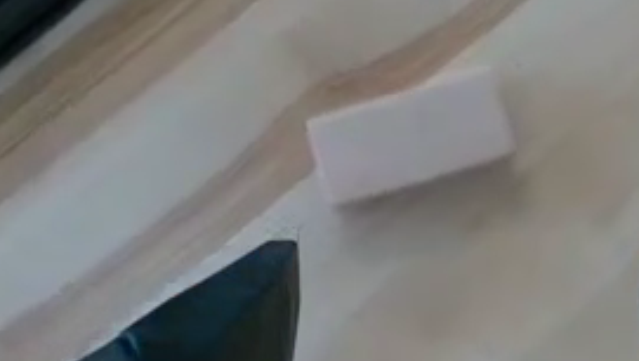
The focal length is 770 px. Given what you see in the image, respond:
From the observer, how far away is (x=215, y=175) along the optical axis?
26.2 cm

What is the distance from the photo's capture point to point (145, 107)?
0.27 meters

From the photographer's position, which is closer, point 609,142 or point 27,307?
point 609,142

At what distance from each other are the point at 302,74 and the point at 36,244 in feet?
0.35

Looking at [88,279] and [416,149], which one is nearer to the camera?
[416,149]

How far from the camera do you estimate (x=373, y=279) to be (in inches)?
9.98

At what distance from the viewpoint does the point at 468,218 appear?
9.82 inches

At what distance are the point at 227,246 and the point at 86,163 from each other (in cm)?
5.6

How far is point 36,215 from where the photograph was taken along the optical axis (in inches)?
10.65

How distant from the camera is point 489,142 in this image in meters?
0.23

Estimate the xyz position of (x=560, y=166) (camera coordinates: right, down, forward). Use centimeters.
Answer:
(8.0, -0.5, 24.6)

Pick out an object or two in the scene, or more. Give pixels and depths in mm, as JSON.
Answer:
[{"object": "tan block", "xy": [411, 140], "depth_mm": 238}]

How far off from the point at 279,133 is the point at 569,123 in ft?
0.32

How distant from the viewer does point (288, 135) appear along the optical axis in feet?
0.85

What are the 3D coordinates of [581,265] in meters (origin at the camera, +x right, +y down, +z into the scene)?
(0.086, 0.028, 0.243)

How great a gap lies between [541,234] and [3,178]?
0.596 feet

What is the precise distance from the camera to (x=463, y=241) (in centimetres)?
24.9
